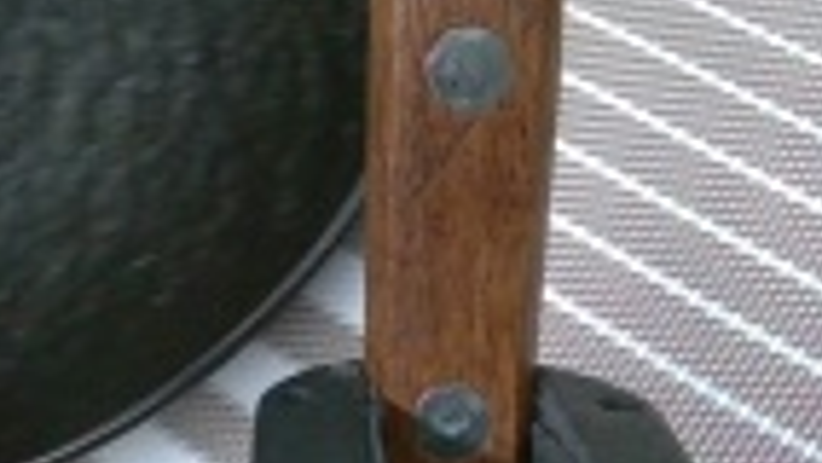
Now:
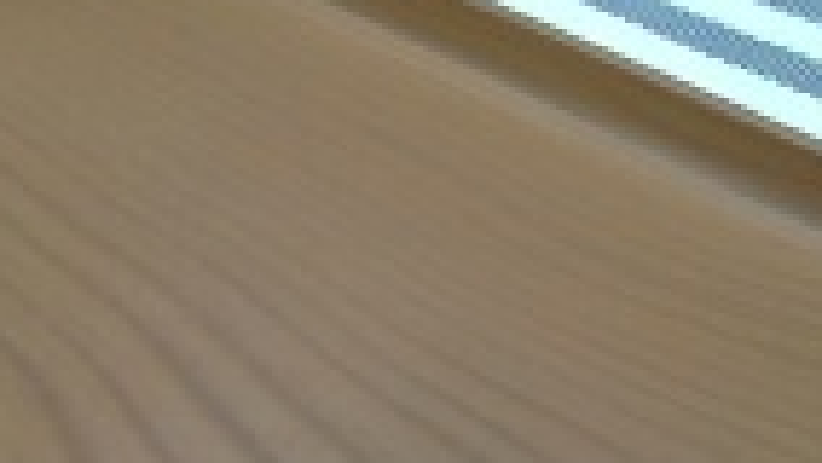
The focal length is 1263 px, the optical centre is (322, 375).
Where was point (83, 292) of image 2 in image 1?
out of view
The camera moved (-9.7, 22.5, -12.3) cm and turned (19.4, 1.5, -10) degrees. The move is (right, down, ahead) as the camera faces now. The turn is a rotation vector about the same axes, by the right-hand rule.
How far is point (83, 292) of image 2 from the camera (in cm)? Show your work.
Match in image 1: out of view, so can't triangulate
Depth ~ 20.7 cm
